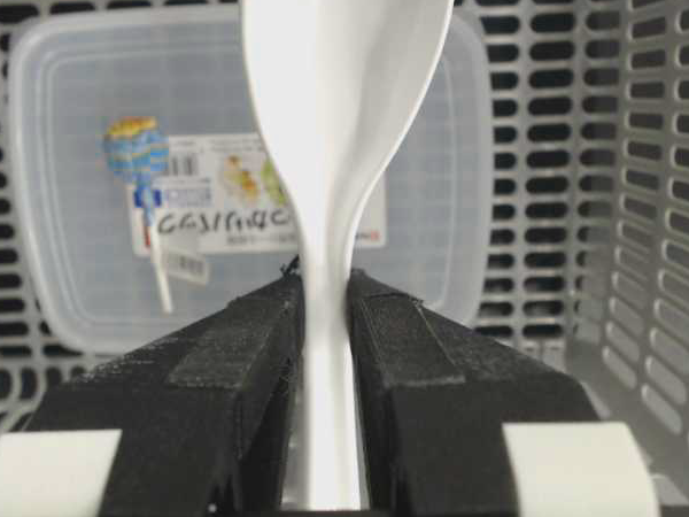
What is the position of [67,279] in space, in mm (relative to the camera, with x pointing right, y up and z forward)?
(-126, -10, 332)

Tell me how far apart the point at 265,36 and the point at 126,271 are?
19.7 centimetres

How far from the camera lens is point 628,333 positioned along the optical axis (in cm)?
39.3

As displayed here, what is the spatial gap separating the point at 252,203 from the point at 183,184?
32mm

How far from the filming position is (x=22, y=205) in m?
0.32

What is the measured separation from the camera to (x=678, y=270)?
0.35m

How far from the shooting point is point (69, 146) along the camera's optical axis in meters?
0.32

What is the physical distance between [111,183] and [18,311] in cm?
14.3

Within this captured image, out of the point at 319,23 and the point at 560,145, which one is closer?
the point at 319,23

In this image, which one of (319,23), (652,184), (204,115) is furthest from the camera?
(652,184)

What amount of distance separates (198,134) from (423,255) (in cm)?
11.5

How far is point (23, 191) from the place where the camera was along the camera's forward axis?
31.6 centimetres

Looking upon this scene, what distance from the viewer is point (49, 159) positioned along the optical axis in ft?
1.04

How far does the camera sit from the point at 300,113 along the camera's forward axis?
0.546 ft

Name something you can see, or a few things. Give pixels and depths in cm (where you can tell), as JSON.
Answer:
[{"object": "chinese spoon", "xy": [335, 160], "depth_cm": 16.7}, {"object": "printed label", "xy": [216, 199], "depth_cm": 32.8}, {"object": "clear plastic container", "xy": [90, 207]}]

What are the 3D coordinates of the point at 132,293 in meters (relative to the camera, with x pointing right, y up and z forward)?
(-0.098, -0.016, 0.337)

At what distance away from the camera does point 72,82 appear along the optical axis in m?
0.31

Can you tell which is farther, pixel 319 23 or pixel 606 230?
pixel 606 230
